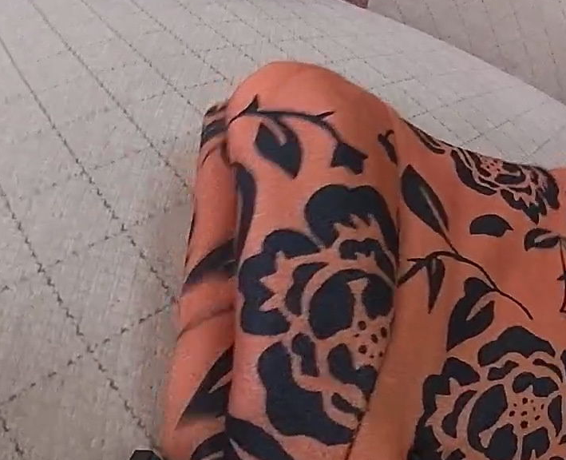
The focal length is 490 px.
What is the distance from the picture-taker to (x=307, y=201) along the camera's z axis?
141mm

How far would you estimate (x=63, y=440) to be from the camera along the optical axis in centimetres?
12.3

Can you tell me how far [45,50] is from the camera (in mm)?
257

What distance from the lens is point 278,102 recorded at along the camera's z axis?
16.7cm

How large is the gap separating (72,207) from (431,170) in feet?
0.476

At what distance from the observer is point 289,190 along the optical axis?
145 mm

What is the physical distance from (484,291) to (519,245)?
0.043 meters

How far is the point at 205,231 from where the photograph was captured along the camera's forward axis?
160 millimetres

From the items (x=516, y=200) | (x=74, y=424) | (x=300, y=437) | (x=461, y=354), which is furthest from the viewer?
(x=516, y=200)

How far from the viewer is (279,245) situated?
0.435 feet

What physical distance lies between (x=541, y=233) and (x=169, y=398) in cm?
17.9

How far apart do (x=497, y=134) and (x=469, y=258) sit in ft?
0.758

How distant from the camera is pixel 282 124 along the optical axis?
0.161m

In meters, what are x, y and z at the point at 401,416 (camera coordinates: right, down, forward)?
(0.030, 0.045, 0.113)

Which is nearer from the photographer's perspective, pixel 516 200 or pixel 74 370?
pixel 74 370

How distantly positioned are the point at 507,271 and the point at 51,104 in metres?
0.223

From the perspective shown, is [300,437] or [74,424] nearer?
[300,437]

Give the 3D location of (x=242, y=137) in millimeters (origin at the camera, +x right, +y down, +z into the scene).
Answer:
(-13, -31, 161)

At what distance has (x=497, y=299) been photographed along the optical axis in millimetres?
171

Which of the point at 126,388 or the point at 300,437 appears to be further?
the point at 126,388

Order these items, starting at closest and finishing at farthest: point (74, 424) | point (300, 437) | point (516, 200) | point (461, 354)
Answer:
point (300, 437) < point (74, 424) < point (461, 354) < point (516, 200)

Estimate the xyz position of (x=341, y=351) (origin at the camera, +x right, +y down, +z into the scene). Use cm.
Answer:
(1.4, 2.9, 11.5)

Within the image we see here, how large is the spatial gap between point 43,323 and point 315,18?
14.08 inches
